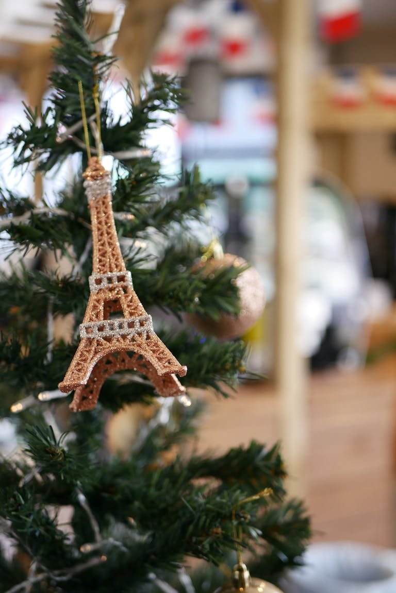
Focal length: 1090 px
Operator: Does the round ornament @ (245,299) fit in 2.3 centimetres of space side to side? Reply YES or NO.
Robot: NO
Operator: Compare the depth of the round ornament @ (245,299) and the glitter eiffel tower; which is closer to the camera? Reply in plain English.
Robot: Of the two, the round ornament @ (245,299) and the glitter eiffel tower, the one nearest the camera is the glitter eiffel tower.
Operator: Looking at this picture, how long is the glitter eiffel tower? Reply in plain English.
Robot: The longest visible dimension of the glitter eiffel tower is 12.3 centimetres.
Operator: How long is the silver glitter band @ (117,327), as best you can tell? Reply in plain English.
Robot: The estimated length of the silver glitter band @ (117,327) is 3.5 centimetres.
